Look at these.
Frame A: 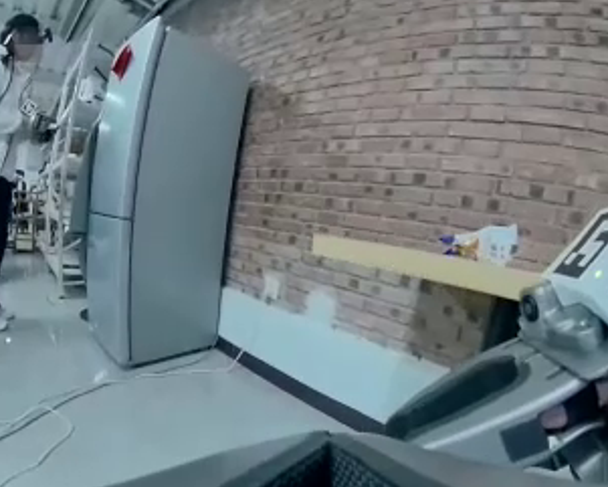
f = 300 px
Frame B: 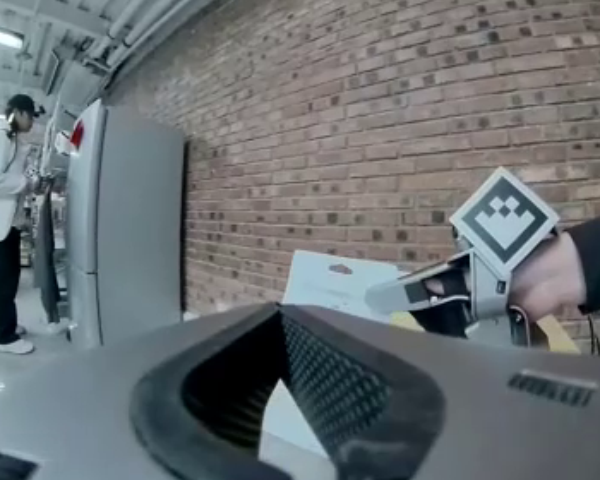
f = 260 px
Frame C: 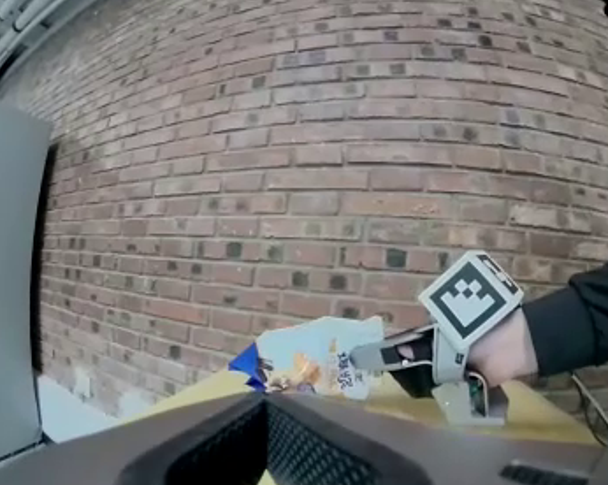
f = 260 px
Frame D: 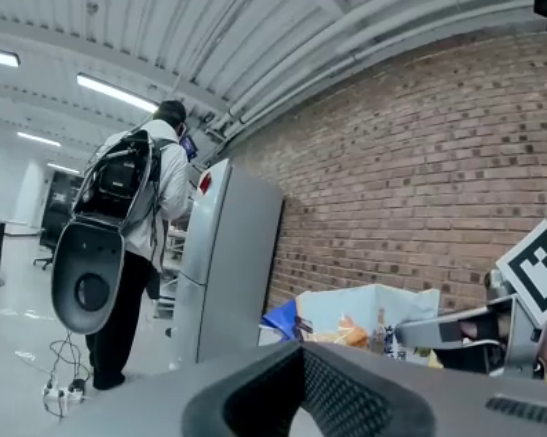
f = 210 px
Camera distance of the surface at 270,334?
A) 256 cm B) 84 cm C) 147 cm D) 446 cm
C
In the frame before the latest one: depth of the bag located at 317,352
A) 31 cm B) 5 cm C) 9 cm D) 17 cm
A
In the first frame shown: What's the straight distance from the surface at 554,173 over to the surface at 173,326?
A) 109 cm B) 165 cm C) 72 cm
B
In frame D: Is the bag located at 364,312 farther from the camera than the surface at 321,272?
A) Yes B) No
B
